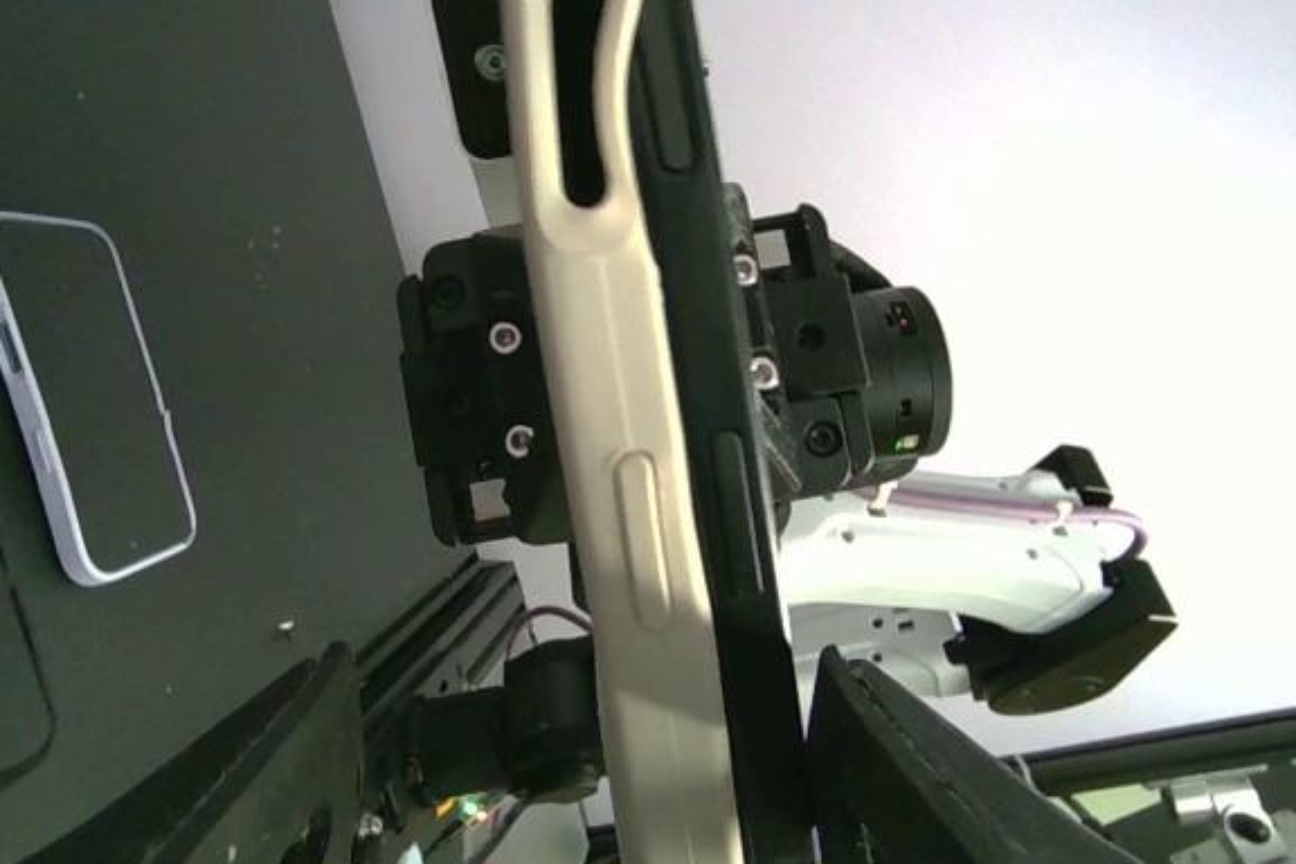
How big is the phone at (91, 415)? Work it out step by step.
Physical size ≈ 15.1 cm
Edges: (27, 214), (141, 567)
Size in the image = sqrt((141 - 27)^2 + (567 - 214)^2) = 371 px
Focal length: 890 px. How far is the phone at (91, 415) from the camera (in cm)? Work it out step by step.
Distance from the camera = focal length * physical size / size in the image = 890 * 15.1 / 371 = 36.2 cm
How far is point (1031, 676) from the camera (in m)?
0.423
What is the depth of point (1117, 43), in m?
0.745
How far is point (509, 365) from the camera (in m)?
0.182
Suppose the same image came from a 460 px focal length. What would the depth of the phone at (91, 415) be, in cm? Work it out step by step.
Distance from the camera = focal length * physical size / size in the image = 460 * 15.1 / 371 = 18.7 cm
